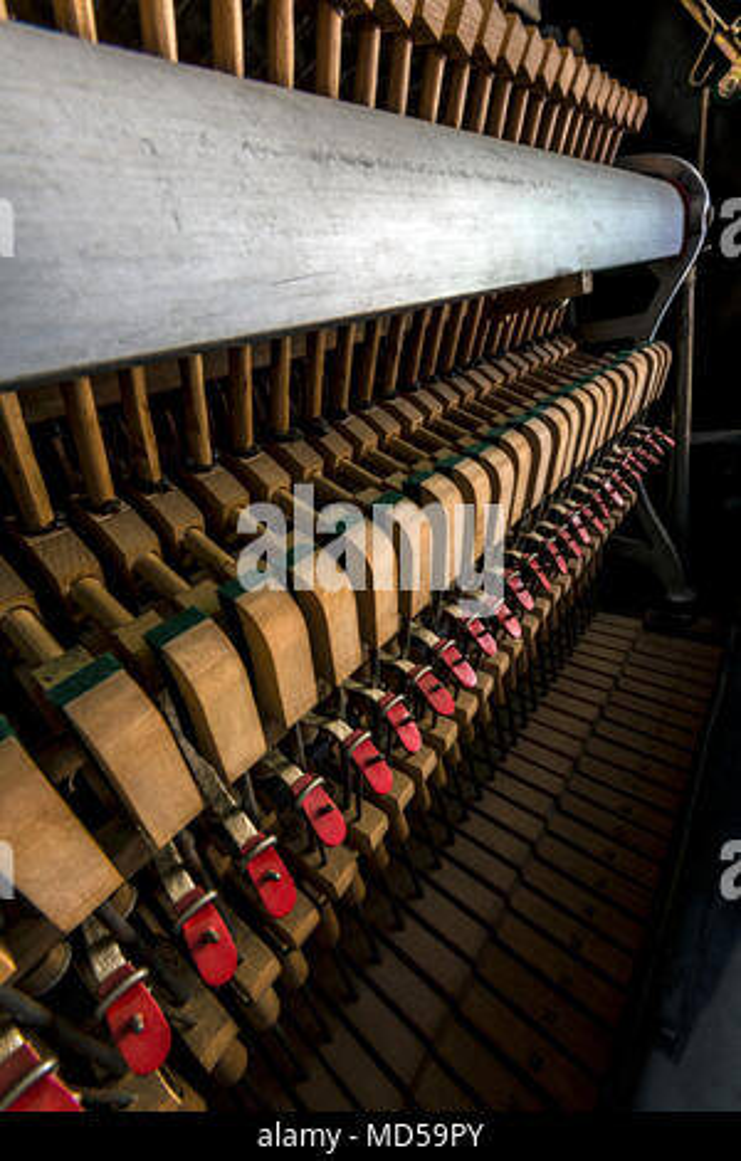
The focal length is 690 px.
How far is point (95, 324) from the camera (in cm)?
9.0
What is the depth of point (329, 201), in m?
0.118
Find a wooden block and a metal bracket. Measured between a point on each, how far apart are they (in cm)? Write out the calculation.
Wooden block: at (127, 744), depth ≈ 10.1 cm
Metal bracket: at (648, 332), depth ≈ 38.0 cm
Difference across the image ≈ 24.9 cm
Depth difference = 38.0 - 10.1 = 27.9 cm
Straight-line distance = sqrt(difference across the image^2 + depth difference^2) = sqrt(24.9^2 + 27.9^2) = 37.4 cm
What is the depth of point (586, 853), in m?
0.274
